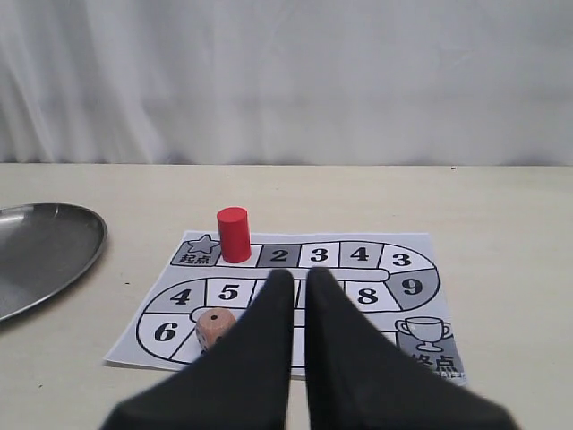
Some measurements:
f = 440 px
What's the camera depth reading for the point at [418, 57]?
about 64.2 cm
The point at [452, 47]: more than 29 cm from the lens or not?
yes
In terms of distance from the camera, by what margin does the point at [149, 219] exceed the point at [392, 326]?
about 20.3 cm
